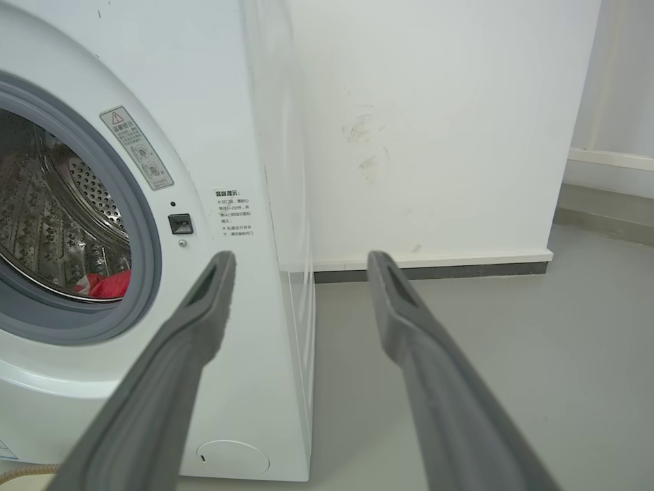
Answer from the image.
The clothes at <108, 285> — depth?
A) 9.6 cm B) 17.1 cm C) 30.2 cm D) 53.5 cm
D) 53.5 cm
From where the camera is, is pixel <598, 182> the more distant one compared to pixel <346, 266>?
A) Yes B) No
A) Yes
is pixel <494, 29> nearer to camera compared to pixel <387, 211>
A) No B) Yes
B) Yes
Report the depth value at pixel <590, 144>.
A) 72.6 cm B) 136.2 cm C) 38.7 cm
B) 136.2 cm
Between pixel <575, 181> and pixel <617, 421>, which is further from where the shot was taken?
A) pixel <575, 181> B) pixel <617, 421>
A) pixel <575, 181>
